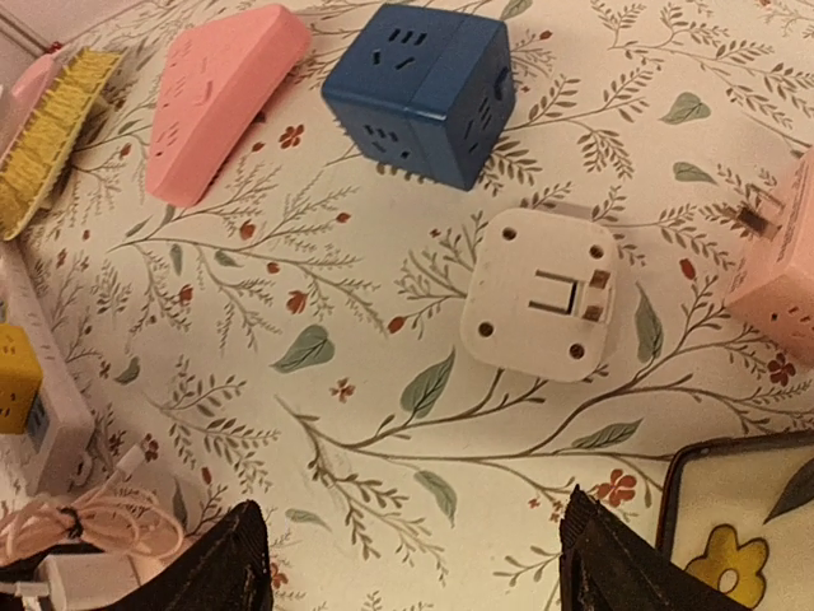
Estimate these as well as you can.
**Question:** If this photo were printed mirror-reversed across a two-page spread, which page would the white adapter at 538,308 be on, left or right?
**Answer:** Left.

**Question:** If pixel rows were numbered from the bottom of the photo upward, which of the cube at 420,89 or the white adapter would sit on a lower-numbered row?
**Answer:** The white adapter.

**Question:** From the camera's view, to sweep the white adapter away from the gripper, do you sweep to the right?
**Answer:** Yes.

